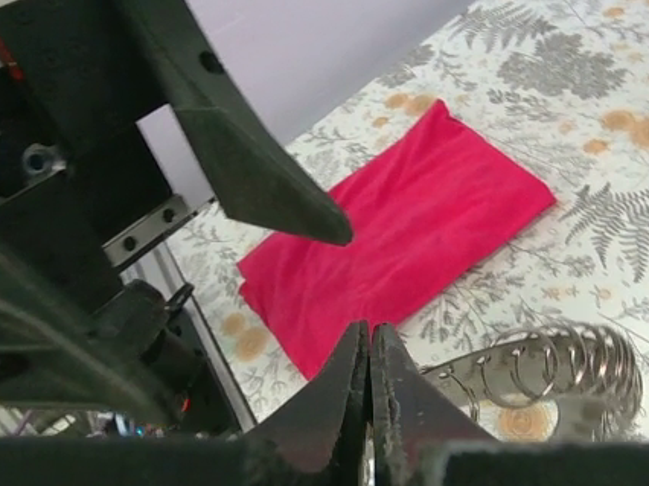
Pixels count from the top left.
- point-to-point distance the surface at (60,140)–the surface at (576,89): 0.572 m
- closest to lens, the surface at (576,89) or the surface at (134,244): the surface at (134,244)
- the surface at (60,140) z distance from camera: 0.210 m
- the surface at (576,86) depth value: 0.634 m
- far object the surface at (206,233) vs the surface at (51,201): the surface at (206,233)
